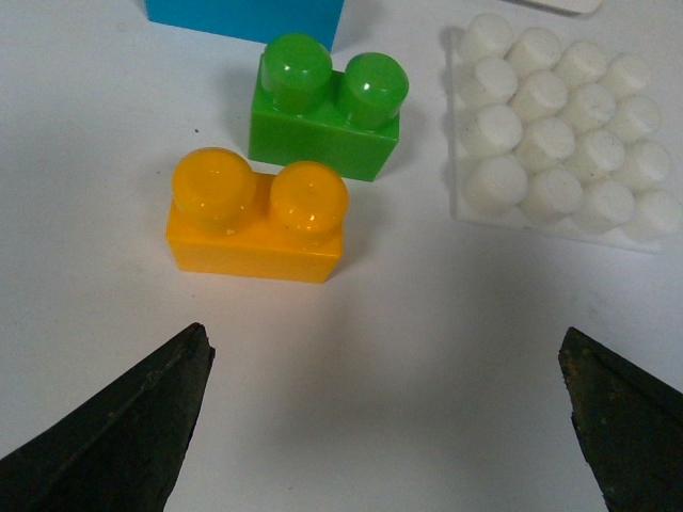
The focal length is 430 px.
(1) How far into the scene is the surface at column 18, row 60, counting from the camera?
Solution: Approximately 19.2 cm.
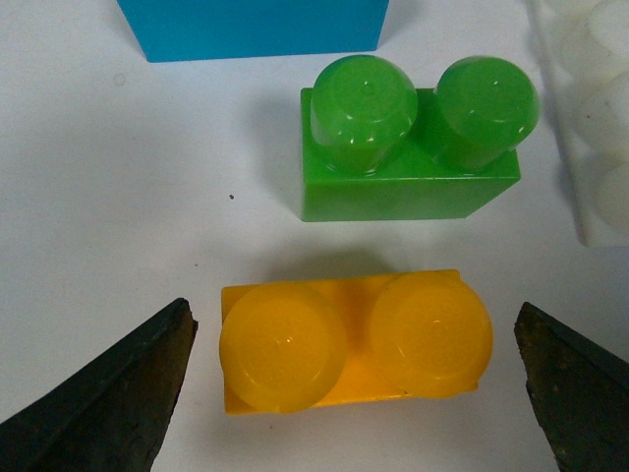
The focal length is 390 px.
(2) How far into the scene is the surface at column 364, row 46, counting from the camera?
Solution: Approximately 15.9 cm.
